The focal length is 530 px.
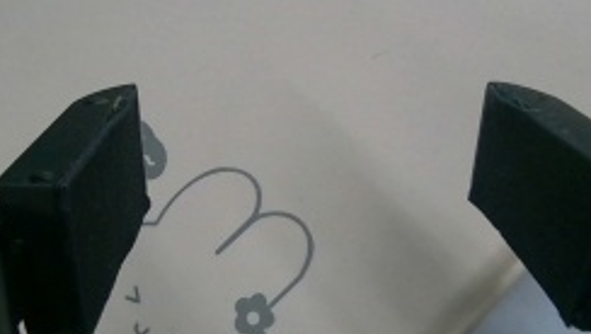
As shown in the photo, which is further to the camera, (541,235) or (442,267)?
(442,267)

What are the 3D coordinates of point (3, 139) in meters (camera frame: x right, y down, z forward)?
(-0.109, -0.010, 0.191)

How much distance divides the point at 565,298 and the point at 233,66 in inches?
5.13

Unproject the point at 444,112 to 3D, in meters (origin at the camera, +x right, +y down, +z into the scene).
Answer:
(0.044, -0.016, 0.157)

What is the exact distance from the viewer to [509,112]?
0.092 m

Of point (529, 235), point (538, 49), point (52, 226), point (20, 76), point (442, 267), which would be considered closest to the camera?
point (52, 226)

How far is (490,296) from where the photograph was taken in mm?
122

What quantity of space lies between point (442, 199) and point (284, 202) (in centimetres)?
4.4

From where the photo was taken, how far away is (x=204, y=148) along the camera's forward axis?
0.170 metres

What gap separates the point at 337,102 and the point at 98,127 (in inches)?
3.82

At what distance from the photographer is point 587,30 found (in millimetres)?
160

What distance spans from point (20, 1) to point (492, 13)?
196 millimetres

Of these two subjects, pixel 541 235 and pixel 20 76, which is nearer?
pixel 541 235

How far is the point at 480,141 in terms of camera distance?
0.337ft

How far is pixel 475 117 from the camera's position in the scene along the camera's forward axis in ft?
0.506

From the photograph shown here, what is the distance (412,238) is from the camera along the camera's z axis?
0.468ft

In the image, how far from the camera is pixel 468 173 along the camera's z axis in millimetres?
147
